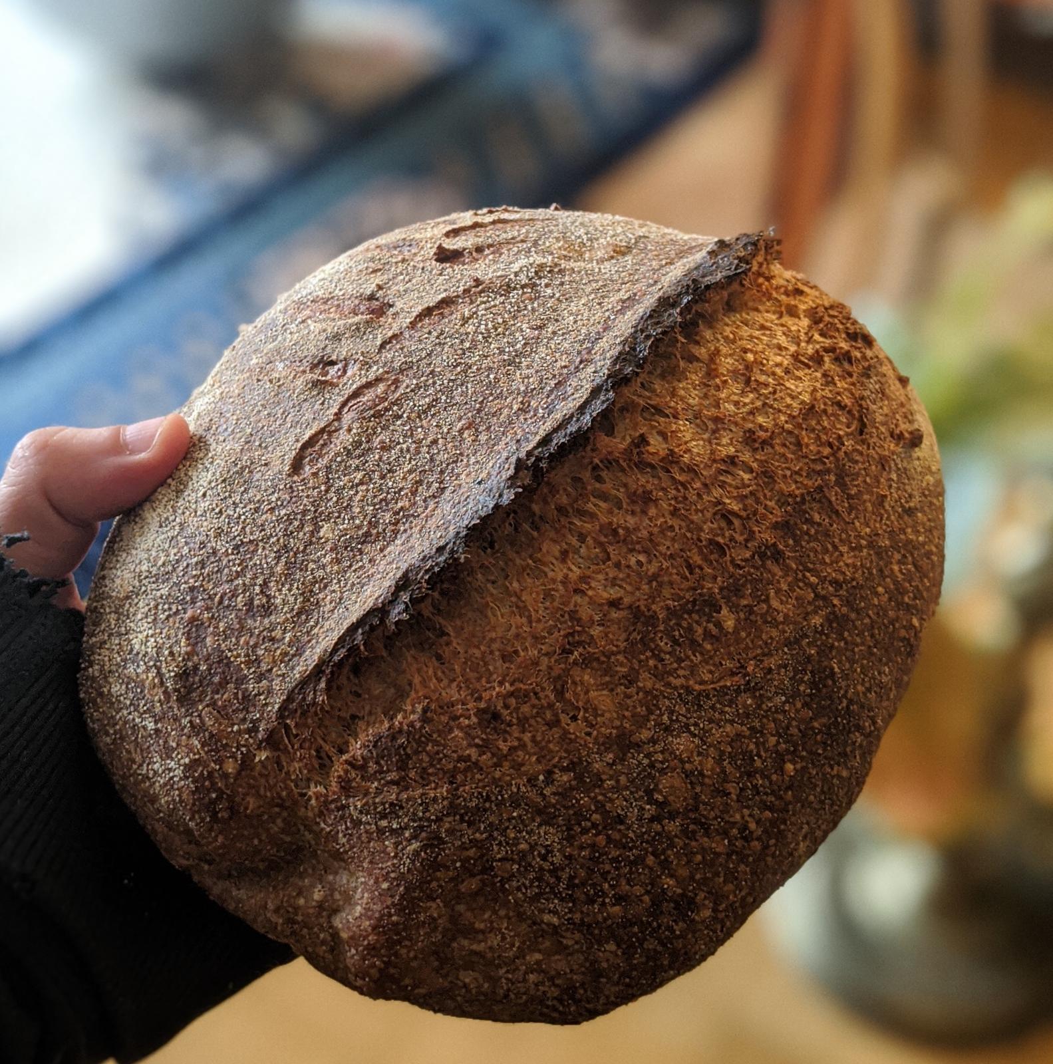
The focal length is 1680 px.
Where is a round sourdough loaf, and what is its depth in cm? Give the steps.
Pixel: (517, 610)
Edges: (171, 859), (874, 348)
Span in pixels = √((874 - 171)² + (859 - 348)²) = 869 px
True span ≈ 19.5 cm
Depth = focal length × true span / span in pixels = 1680 × 19.5 / 869 = 37.7 cm
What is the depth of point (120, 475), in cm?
40.8
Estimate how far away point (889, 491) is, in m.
0.391
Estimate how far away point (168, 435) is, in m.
0.401
